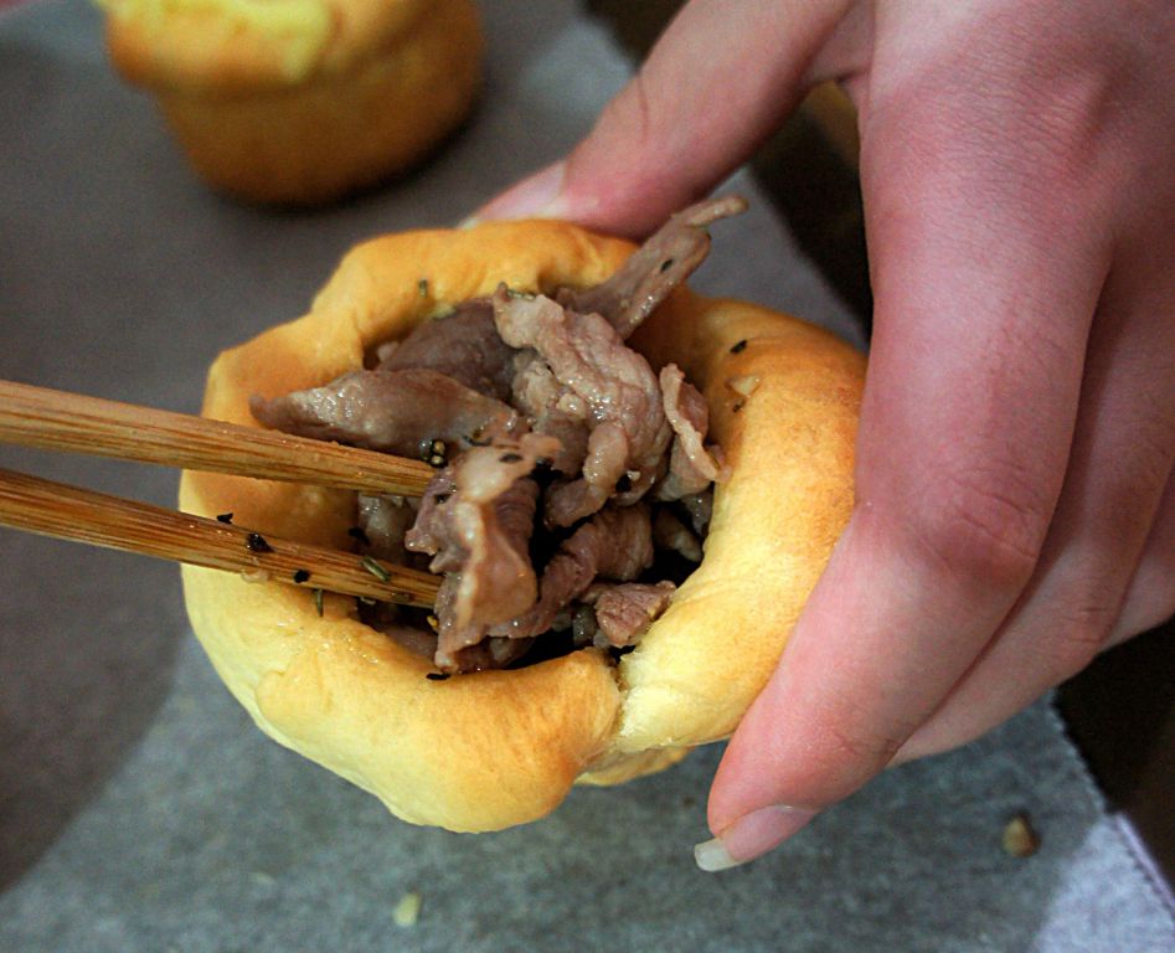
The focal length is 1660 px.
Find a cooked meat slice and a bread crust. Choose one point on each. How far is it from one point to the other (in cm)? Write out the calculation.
Cooked meat slice: pixel (391, 412), depth ≈ 17.7 cm
Bread crust: pixel (557, 697), depth ≈ 17.3 cm
Offset in the image plane ≈ 3.5 cm
Depth offset = 17.7 − 17.3 = 0.4 cm
Distance = √(offset in the image plane² + depth offset²) = √(3.5² + 0.4²) = 3.5 cm
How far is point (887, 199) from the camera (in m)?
0.18
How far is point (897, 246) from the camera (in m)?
0.17
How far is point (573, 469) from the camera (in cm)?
17.9
